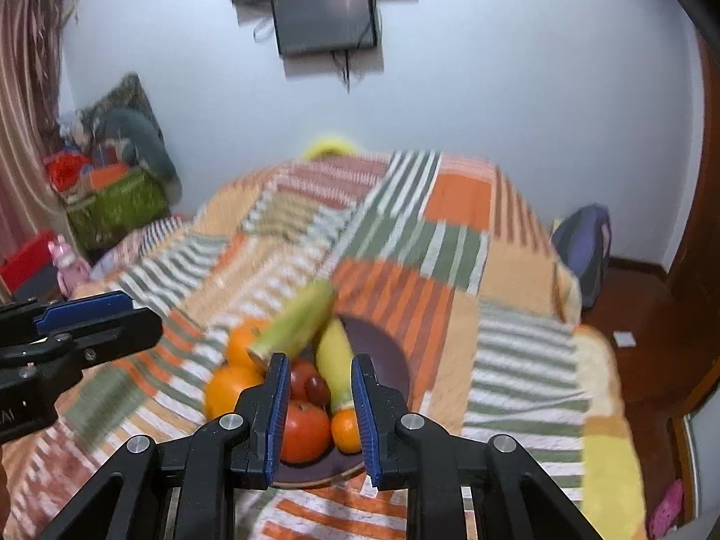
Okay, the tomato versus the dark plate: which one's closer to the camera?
That would be the tomato.
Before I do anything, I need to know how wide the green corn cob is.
Best guess: 3.7 cm.
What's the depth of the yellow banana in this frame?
Around 25.9 cm.
